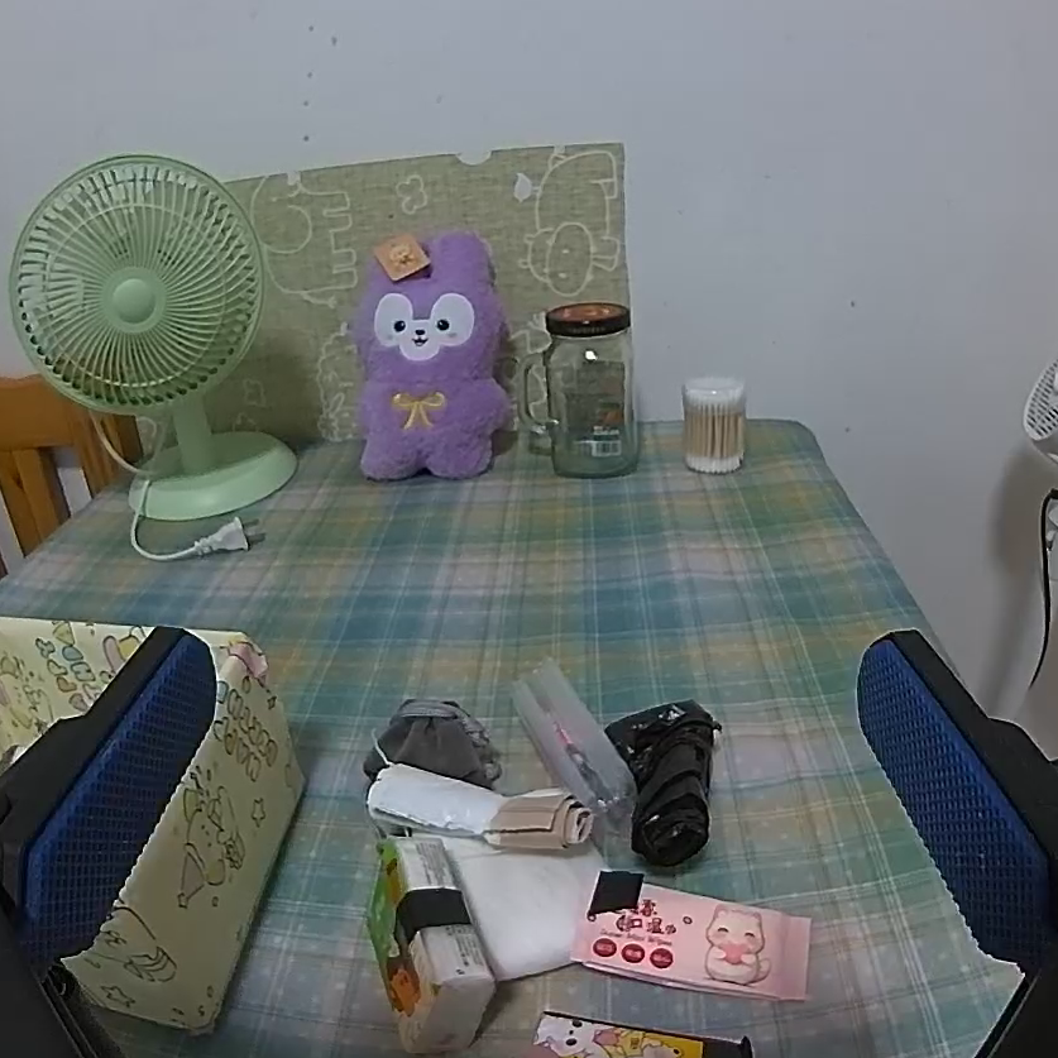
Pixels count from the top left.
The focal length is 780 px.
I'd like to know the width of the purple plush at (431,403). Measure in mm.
126 millimeters
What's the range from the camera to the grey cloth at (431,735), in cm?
34.5 centimeters
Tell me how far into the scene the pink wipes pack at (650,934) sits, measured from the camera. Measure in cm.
24.1 centimeters
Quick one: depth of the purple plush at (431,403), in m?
0.677 meters
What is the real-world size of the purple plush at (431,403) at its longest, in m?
0.222 meters
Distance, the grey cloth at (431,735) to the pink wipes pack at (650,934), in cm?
14.5 centimeters
